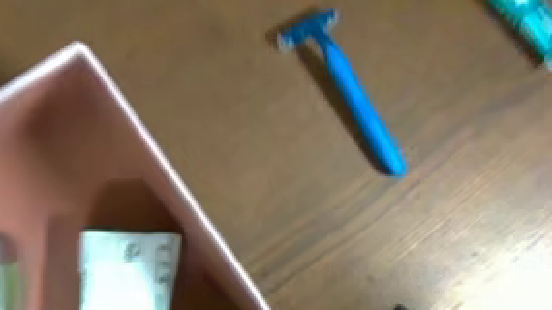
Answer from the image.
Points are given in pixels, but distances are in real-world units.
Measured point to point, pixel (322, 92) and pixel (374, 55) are 4 centimetres apart.
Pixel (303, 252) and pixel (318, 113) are 9 centimetres apart.
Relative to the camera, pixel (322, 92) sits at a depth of 42 centimetres.
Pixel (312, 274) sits 40 centimetres from the camera.
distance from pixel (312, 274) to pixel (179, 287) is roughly 8 centimetres
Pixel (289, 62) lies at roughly 42 centimetres from the camera.
